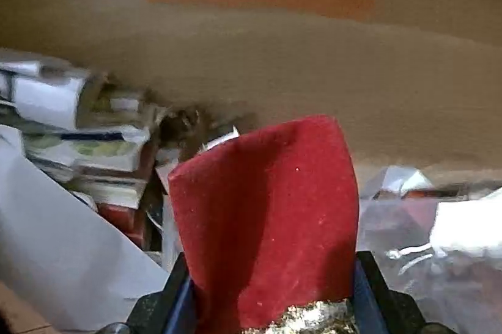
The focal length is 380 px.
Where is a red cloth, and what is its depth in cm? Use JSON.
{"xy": [265, 209], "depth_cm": 11.5}
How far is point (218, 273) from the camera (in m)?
0.104
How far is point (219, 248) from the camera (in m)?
0.104
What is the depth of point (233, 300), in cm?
10.6
